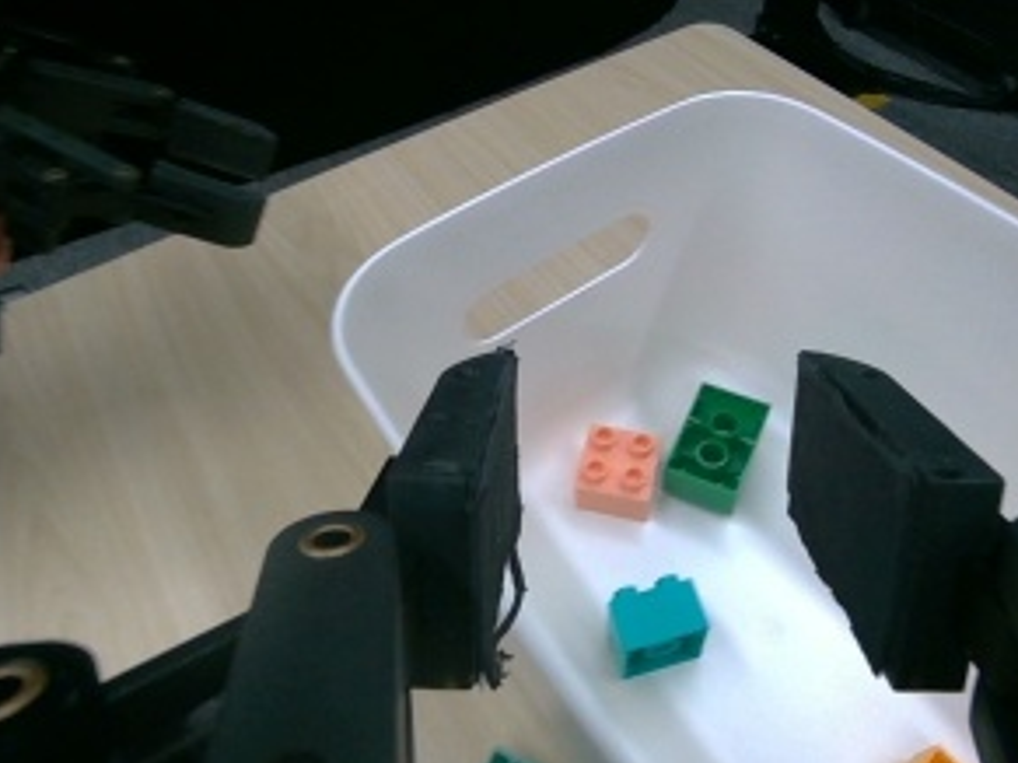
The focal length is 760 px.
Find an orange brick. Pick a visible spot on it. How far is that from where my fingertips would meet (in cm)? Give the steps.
Where the fingertips would meet: pixel (650, 404), depth ≈ 11.2 cm
Orange brick: pixel (620, 453), depth ≈ 31.7 cm
Ahead = object depth − fingertip depth = 31.7 − 11.2 = 20.5 cm
Right of the fingertips ≈ 0.4 cm
Down from the fingertips ≈ 3.3 cm
Total distance = √(ahead² + right² + down²) = √(20.5² + 0.4² + 3.3²) = 20.8 cm
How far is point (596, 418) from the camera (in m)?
0.345
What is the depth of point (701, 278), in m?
0.326
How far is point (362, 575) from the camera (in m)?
0.063
